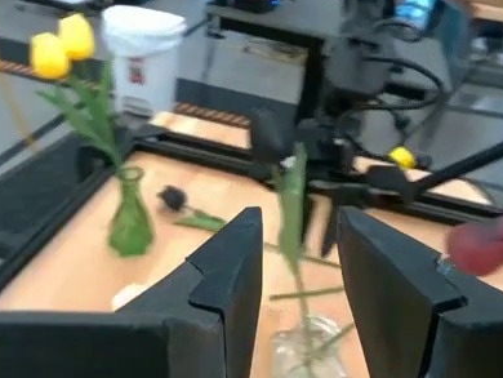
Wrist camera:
If a scanner moves across this frame right to left, which of the yellow tulip at <48, 57> or the maroon tulip at <484, 244> gets scanned earlier? Format: JSON
Answer: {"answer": "the maroon tulip"}
Would sliding the maroon tulip at <484, 244> a little rightward in the image bring it nearer to the yellow tulip at <48, 57>? Format: JSON
Answer: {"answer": "no"}
If this image loads line by line from the top down, which of the maroon tulip at <484, 244> or the yellow tulip at <48, 57> appears on screen first? Format: JSON
Answer: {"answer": "the yellow tulip"}
